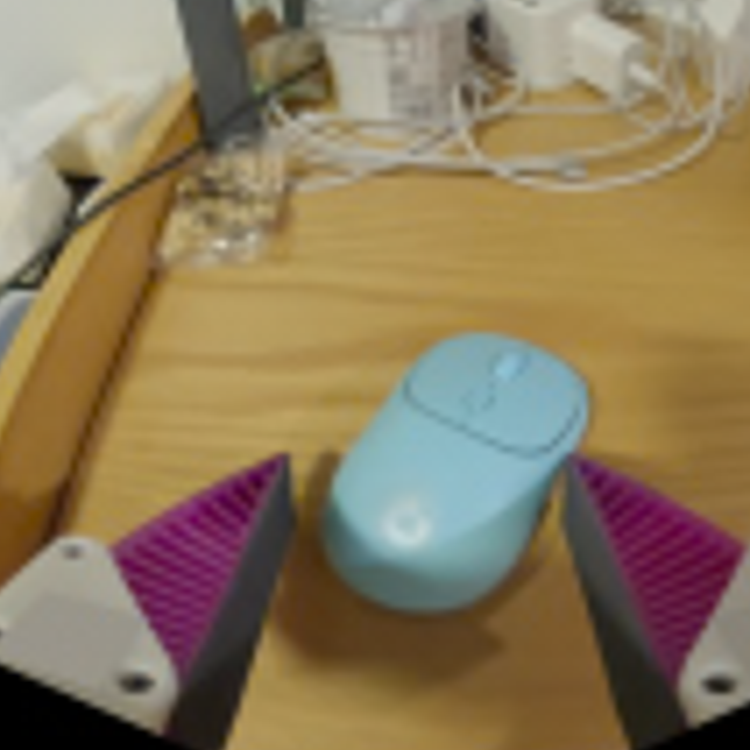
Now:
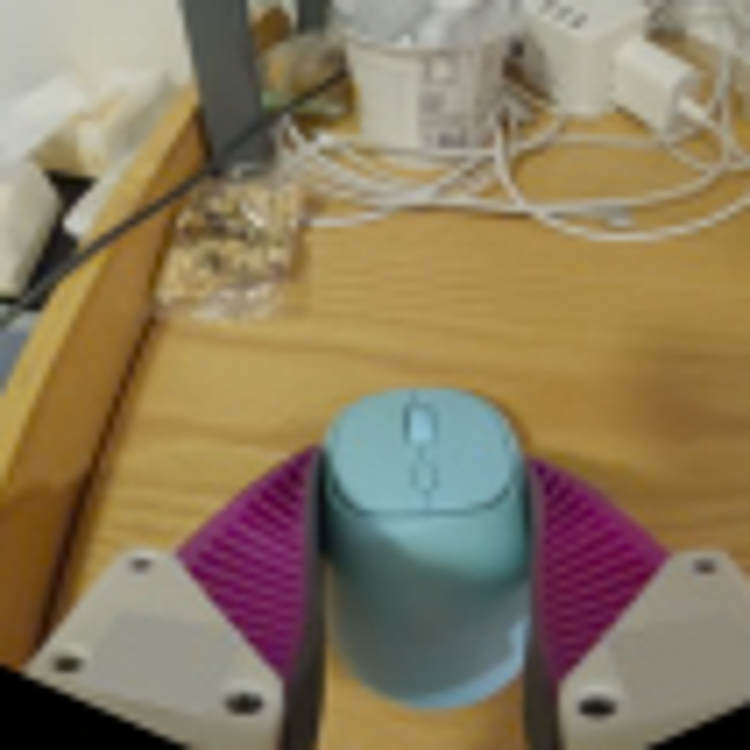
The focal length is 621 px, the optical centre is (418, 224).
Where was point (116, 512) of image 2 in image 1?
[120, 434]
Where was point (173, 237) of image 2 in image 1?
[173, 200]
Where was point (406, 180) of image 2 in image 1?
[380, 147]
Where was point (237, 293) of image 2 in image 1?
[229, 243]
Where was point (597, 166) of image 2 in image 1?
[556, 129]
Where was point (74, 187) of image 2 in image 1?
[85, 185]
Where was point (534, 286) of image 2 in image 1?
[493, 230]
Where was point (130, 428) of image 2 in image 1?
[134, 363]
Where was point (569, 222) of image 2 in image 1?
[527, 175]
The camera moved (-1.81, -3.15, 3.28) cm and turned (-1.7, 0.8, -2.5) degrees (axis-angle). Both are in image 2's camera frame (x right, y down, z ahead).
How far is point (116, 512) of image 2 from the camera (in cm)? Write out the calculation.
Match in image 1: (120, 434)
Lens distortion: too large to triangulate
Estimated depth ~ 18.8 cm
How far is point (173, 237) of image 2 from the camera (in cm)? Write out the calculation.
Match in image 1: (173, 200)
Lens distortion: too large to triangulate
Estimated depth ~ 27.0 cm
